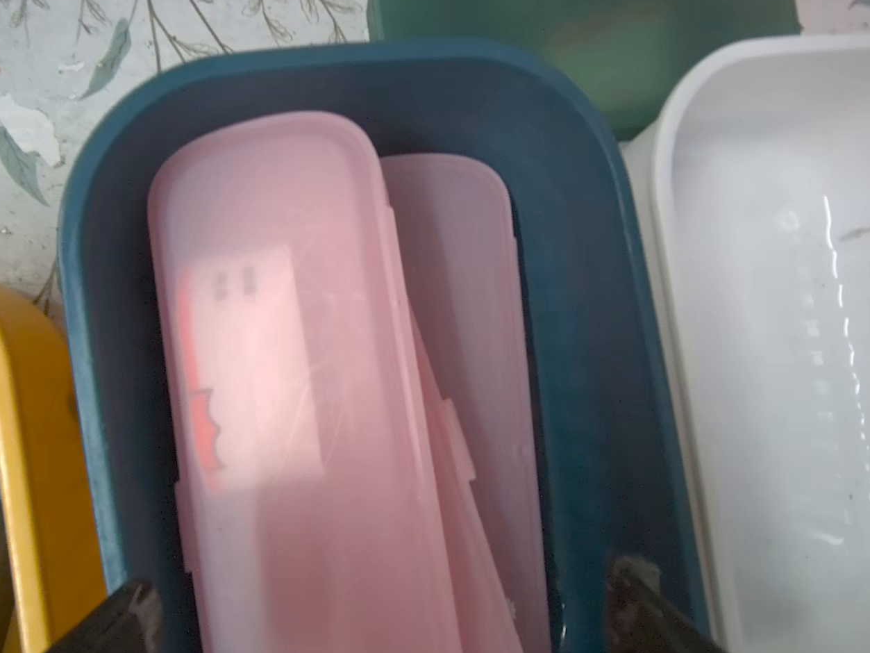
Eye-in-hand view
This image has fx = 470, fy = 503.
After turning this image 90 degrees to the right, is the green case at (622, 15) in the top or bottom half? Bottom
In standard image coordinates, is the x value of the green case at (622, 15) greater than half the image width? Yes
